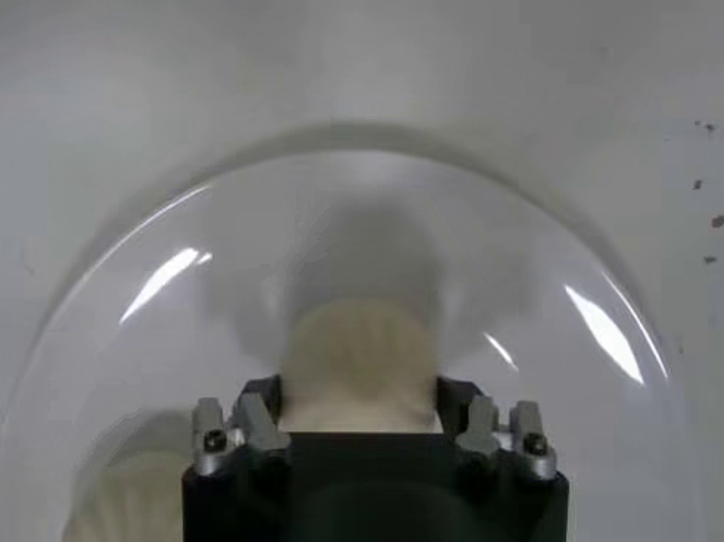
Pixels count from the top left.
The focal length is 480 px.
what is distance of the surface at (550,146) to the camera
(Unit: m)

0.254

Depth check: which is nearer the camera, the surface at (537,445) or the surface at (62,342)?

surface at (537,445)

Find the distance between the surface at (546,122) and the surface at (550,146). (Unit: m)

0.012

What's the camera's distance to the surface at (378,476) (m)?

0.143

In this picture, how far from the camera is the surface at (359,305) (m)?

0.238

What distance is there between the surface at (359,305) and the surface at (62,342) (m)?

0.141

